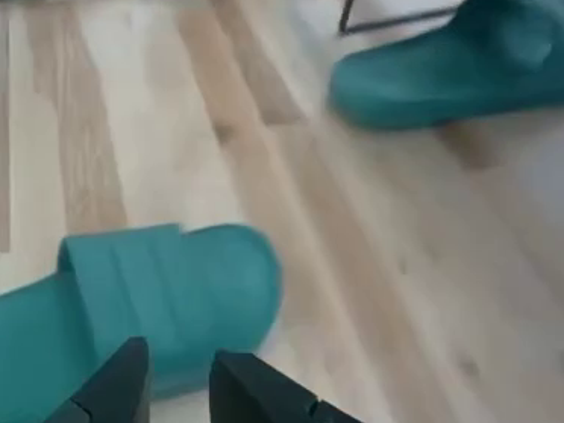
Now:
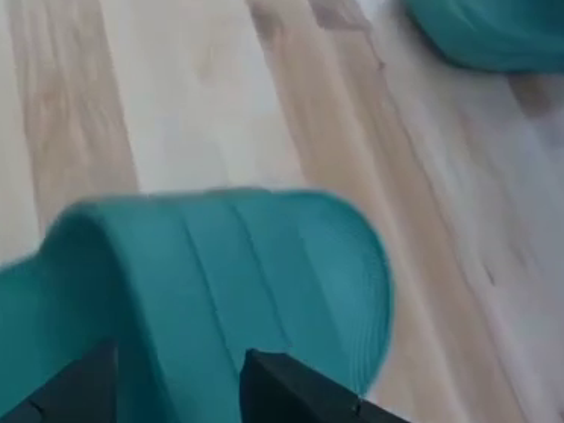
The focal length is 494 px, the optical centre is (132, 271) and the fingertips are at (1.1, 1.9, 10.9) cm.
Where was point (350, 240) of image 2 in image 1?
[249, 252]
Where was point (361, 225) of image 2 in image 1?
[257, 242]
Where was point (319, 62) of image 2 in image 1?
[262, 148]
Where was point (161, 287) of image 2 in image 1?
[95, 283]
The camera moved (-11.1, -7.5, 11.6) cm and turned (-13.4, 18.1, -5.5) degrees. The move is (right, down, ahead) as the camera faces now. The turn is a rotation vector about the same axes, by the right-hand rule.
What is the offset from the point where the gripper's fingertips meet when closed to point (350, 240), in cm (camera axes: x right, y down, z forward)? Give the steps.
In image 1: (249, 252)
Lens distortion: small
Without the rotation = (249, 252) rotated by (13.4, -18.1, 5.5) degrees = (99, 138)
Parallax in x = 99 - 350 = -251 px
Pixels from centre = 99 - 132 = -33 px
Depth = (focal length * move right - pixels from centre * move ahead) / parallax = (494 * (-11.1) - (-33) * 11.6) / (-251) = (-5483.4 - (-382.8)) / (-251) = -5100.6 / (-251) = 20.3 cm
Right of the camera = (x - centre x) * depth / focal length = (350 - 132) * 20.3 / 494 = 9.0 cm
Down from the camera = (y - centre y) * depth / focal length = (240 - 271) * 20.3 / 494 = -1.3 cm
From the fingertips = (right, down, depth) - fingertips = (9.0, -1.3, 20.3) - (1.1, 1.9, 10.9) = (7.9, -3.2, 9.4) cm
Between the fingers? no
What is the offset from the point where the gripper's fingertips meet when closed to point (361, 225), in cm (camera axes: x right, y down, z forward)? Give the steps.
In image 1: (257, 242)
Lens distortion: small
Without the rotation = (257, 242) rotated by (13.4, -18.1, 5.5) degrees = (107, 129)
Parallax in x = 107 - 361 = -254 px
Pixels from centre = 107 - 132 = -25 px
Depth = (focal length * move right - pixels from centre * move ahead) / parallax = (494 * (-11.1) - (-25) * 11.6) / (-254) = (-5483.4 - (-290)) / (-254) = -5193.4 / (-254) = 20.4 cm
Right of the camera = (x - centre x) * depth / focal length = (361 - 132) * 20.4 / 494 = 9.5 cm
Down from the camera = (y - centre y) * depth / focal length = (225 - 271) * 20.4 / 494 = -1.9 cm
From the fingertips = (right, down, depth) - fingertips = (9.5, -1.9, 20.4) - (1.1, 1.9, 10.9) = (8.4, -3.8, 9.5) cm
Between the fingers? no
